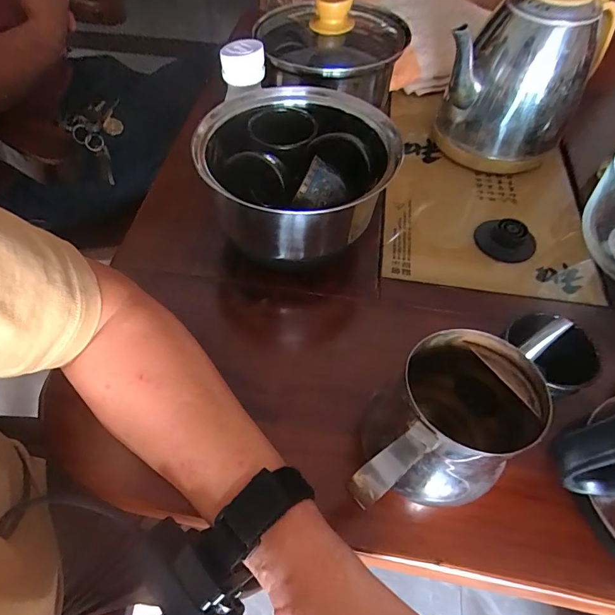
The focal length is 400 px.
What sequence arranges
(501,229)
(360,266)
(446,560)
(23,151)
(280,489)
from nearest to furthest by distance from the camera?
(280,489) → (446,560) → (360,266) → (501,229) → (23,151)

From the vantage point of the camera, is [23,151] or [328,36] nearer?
[328,36]

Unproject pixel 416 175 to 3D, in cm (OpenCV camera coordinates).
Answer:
(12.8, -15.8, 53.3)

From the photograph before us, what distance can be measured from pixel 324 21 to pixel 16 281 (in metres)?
0.411

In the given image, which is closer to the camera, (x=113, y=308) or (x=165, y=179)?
(x=113, y=308)

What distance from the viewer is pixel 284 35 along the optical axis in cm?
48.9

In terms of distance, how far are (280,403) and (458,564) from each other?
15.4cm

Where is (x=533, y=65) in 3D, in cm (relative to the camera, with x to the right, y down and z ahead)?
(21.7, -23.3, 45.1)

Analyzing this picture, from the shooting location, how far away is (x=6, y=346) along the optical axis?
0.201 meters

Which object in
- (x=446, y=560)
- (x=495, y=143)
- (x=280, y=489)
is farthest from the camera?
(x=495, y=143)

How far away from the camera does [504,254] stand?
0.425m

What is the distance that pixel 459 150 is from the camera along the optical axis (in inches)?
19.65

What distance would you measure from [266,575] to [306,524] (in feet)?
0.117

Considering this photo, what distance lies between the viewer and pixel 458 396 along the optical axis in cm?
29.3

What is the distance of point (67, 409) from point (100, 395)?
0.082 meters

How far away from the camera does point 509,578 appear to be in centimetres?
24.9

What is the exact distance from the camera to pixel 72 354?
246 millimetres

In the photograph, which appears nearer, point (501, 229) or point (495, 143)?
point (501, 229)

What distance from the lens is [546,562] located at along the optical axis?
0.257m

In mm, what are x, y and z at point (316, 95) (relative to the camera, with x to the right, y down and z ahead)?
(5, -189, 392)

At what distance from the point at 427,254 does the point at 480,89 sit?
0.703 ft

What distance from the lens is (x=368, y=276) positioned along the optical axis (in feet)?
1.259

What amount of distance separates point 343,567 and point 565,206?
530 millimetres
